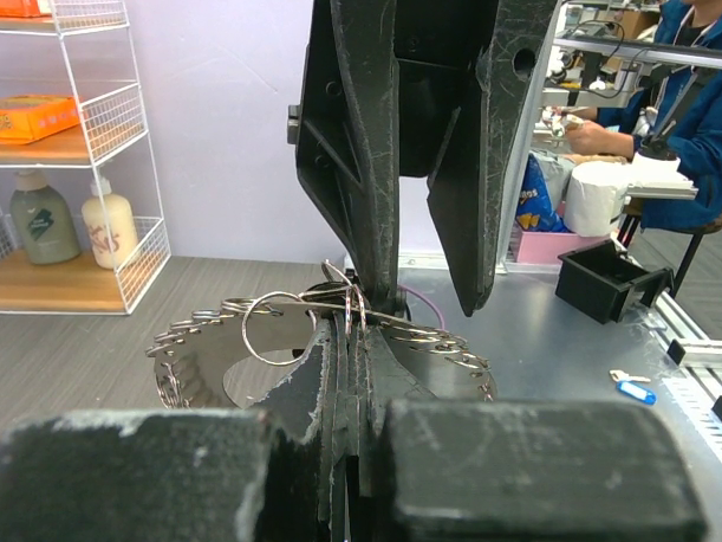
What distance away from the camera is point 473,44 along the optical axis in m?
0.163

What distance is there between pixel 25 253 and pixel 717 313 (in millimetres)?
2652

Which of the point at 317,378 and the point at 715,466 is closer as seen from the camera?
the point at 317,378

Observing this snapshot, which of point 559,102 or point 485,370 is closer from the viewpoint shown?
point 485,370

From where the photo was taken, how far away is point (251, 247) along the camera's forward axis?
0.908 meters

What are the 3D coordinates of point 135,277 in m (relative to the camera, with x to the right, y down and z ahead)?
(-0.395, 0.011, 0.807)

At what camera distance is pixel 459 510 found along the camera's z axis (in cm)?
3.0

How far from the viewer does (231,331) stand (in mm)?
159

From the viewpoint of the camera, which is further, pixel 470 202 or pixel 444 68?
pixel 444 68

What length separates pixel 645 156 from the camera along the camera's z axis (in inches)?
49.70

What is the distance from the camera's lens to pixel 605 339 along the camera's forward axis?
0.723 metres

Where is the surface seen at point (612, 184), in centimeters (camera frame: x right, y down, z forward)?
(44.9, -15.5, 82.5)

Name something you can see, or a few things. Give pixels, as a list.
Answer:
- keyring (218, 334)

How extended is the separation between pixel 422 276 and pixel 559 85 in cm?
44.5

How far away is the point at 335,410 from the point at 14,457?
0.173ft

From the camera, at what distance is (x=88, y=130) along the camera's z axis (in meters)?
0.643

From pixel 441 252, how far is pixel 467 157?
772 millimetres

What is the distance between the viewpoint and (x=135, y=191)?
84.7 centimetres
